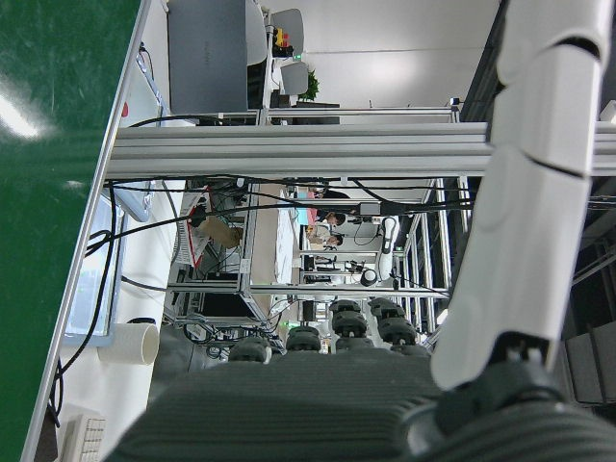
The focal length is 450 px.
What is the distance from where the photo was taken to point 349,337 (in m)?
0.198

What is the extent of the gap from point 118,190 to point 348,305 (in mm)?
665

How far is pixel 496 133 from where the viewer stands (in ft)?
0.290

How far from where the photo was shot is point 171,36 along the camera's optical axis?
1212 mm

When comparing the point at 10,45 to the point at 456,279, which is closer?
the point at 456,279

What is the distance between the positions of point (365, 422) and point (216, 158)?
49.8 centimetres

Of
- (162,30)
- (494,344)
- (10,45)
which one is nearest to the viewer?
(494,344)

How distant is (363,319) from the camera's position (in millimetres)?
219

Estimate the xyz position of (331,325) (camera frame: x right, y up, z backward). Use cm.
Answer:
(1.0, -4.2, -20.4)

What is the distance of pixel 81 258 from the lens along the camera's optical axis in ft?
1.194

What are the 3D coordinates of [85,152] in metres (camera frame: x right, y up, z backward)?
(-0.185, 0.067, -0.367)

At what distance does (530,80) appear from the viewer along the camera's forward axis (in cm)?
8.3

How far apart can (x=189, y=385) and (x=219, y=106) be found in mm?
1221

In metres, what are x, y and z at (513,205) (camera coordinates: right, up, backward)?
(0.036, 0.005, -0.079)

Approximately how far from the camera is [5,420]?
0.909 ft

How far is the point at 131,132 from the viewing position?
1.854 feet

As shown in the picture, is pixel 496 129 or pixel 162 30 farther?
pixel 162 30

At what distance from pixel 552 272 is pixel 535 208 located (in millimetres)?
11

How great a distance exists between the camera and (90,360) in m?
0.860

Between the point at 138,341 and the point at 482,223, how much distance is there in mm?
906

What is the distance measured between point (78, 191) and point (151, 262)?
0.807 meters

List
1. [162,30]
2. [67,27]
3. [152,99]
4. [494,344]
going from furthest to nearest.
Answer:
[162,30] > [152,99] > [67,27] > [494,344]

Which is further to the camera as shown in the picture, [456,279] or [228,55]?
[228,55]
